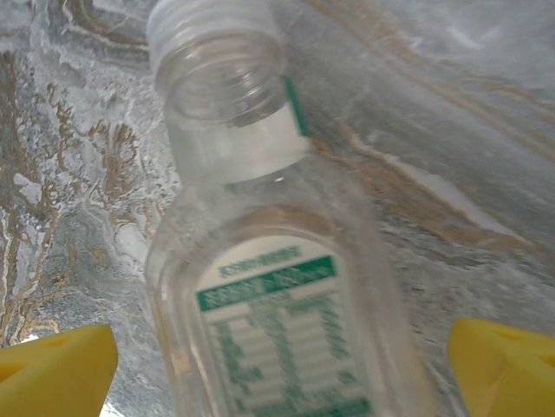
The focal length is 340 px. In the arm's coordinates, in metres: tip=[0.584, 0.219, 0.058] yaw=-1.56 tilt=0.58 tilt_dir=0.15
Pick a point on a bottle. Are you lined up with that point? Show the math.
Bottle: at (280, 321)
Where the gripper would land: (282, 337)
Error right in the image ≈ 0.002 m
Error up in the image ≈ 0.010 m
Image right, in the arm's axes = (cos(yaw), sin(yaw)) = (cos(-1.56), sin(-1.56)) = (0.011, -1.000)
Image up, in the arm's axes = (-sin(yaw), cos(yaw)) = (1.000, 0.011)
Move = error right × image right + error up × image up = 0.002 × (0.011, -1.000) + 0.010 × (1.000, 0.011) = (0.010, -0.002) m
Goal = tip + move = (0.584, 0.219) + (0.010, -0.002) = (0.594, 0.217) m
Distance to move = √(0.010² + (-0.002)²) = 0.010 m
Lined up (within 0.02 m)? 0.010 < 0.02, so yes
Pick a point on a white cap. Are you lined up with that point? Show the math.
White cap: at (178, 22)
Where the gripper would land: (282, 337)
Error right in the image ≈ -0.025 m
Error up in the image ≈ 0.084 m
Image right, in the arm's axes = (cos(yaw), sin(yaw)) = (cos(-1.56), sin(-1.56)) = (0.011, -1.000)
Image up, in the arm's axes = (-sin(yaw), cos(yaw)) = (1.000, 0.011)
Move = error right × image right + error up × image up = -0.025 × (0.011, -1.000) + 0.084 × (1.000, 0.011) = (0.084, 0.026) m
Goal = tip + move = (0.584, 0.219) + (0.084, 0.026) = (0.668, 0.245) m
Distance to move = √(0.084² + 0.026²) = 0.088 m
Lined up (within 0.02 m)? 0.088 ≥ 0.02, so no
